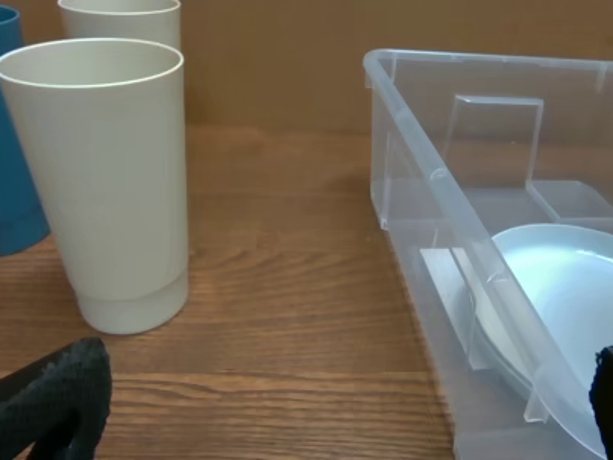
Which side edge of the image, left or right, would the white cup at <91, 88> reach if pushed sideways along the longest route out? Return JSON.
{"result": "right"}
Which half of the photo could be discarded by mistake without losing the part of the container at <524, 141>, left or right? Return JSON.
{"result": "left"}
